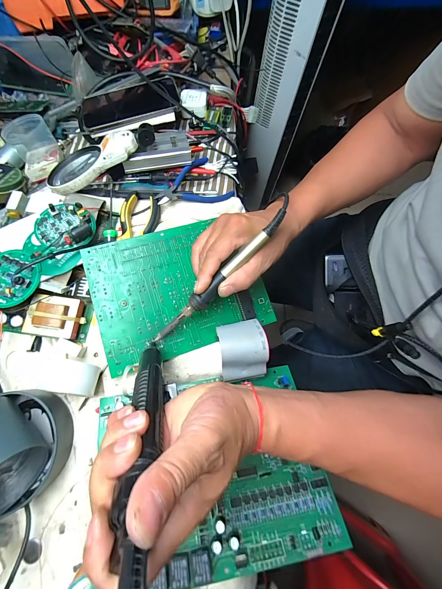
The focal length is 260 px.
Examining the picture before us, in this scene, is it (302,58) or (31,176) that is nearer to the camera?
(31,176)

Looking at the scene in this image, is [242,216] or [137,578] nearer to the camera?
[137,578]

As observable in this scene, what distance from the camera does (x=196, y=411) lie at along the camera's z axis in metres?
0.20

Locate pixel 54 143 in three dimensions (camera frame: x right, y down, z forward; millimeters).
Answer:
(-282, -256, 391)

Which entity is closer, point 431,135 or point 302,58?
point 431,135

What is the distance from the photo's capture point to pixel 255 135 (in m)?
0.73

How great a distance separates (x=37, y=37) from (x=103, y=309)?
433 millimetres

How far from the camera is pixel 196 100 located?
431 millimetres

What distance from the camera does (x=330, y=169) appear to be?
337mm

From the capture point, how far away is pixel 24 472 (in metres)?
0.27

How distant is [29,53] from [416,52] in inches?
57.92

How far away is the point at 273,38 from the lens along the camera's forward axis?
21.12 inches

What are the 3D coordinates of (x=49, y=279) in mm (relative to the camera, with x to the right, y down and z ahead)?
(-213, -21, 307)

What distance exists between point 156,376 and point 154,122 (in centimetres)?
38.9

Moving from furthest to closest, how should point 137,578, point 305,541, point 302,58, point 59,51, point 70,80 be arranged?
point 302,58
point 70,80
point 59,51
point 305,541
point 137,578

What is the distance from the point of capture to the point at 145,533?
5.11 inches

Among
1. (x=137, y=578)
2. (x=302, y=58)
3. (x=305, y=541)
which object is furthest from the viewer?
(x=302, y=58)

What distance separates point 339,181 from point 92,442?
43.1 cm

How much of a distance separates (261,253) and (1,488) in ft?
1.14

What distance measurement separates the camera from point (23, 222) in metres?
0.32

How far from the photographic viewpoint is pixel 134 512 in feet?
0.43

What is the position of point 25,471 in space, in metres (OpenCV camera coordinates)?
(-0.200, 0.174, 0.273)

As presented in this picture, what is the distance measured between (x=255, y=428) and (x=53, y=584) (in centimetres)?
26.6
